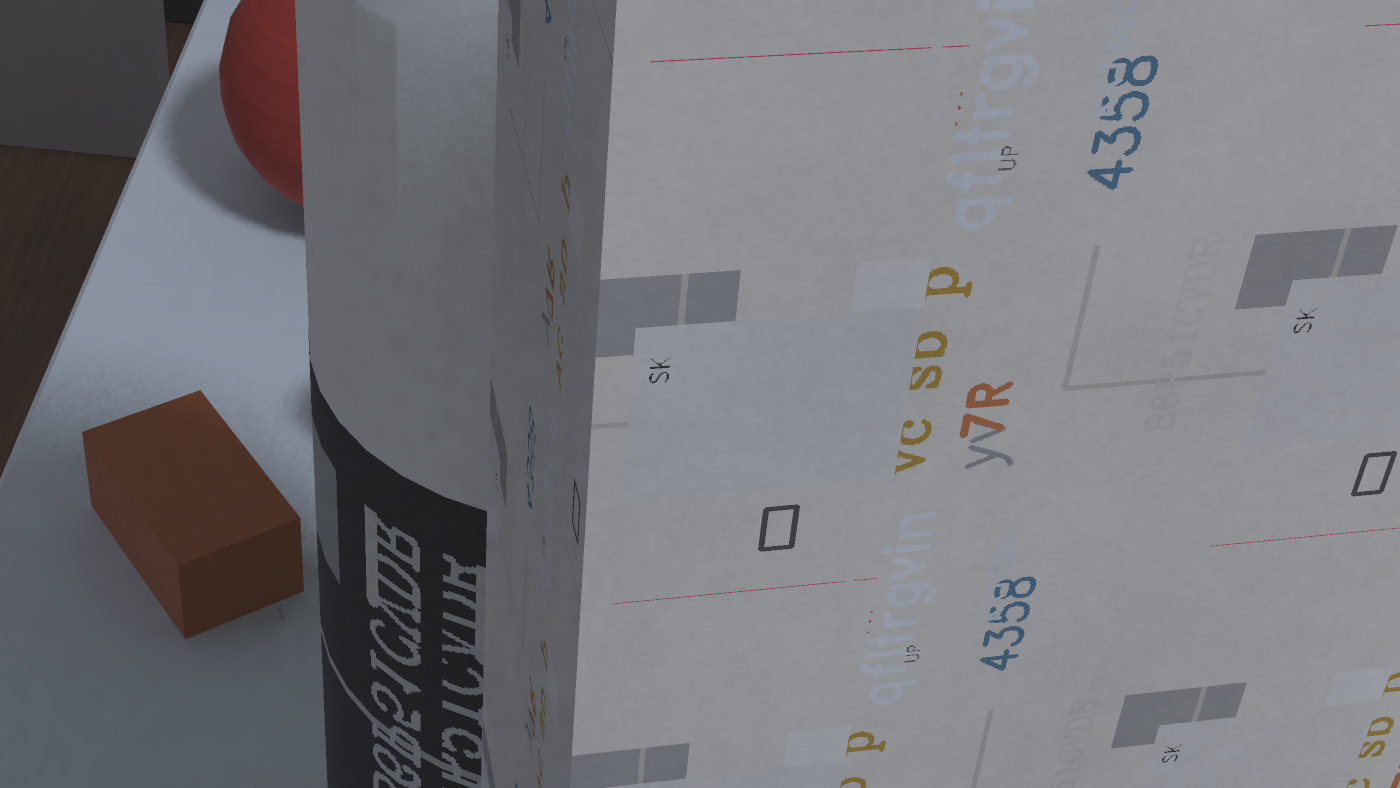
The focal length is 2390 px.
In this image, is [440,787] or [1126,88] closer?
[1126,88]

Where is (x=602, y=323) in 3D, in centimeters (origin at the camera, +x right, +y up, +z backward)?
(-0.8, 0.6, -19.1)

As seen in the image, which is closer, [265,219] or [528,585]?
[528,585]

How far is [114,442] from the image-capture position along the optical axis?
54.4cm

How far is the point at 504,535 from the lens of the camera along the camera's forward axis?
264 mm

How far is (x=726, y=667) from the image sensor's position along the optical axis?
0.725ft

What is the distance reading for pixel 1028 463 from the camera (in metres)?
0.21

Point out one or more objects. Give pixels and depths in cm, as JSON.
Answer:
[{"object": "block", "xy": [194, 513], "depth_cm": 52.9}]

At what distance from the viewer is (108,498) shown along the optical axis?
54.6 centimetres

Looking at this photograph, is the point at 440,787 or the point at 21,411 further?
the point at 21,411

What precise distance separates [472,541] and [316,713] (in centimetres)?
18.0

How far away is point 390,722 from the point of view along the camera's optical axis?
390mm

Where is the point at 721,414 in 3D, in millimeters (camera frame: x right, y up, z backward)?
(2, -2, -200)

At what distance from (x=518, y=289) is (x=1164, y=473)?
2.59 inches

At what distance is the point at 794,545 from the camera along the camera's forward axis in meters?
0.21

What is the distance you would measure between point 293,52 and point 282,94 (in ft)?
0.04

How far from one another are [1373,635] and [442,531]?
0.512 feet

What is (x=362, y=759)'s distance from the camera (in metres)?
0.40
